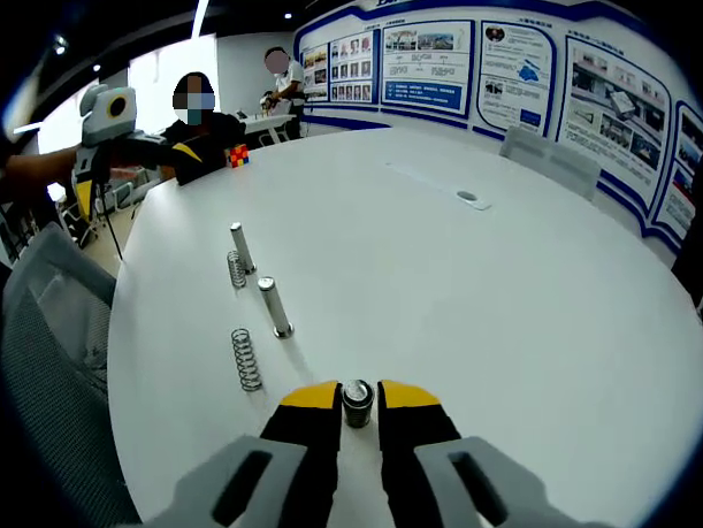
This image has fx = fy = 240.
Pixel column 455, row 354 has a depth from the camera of 17.1 cm.
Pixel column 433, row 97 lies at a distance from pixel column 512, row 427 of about 262.5 cm.
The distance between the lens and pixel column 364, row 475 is 10.6 cm.
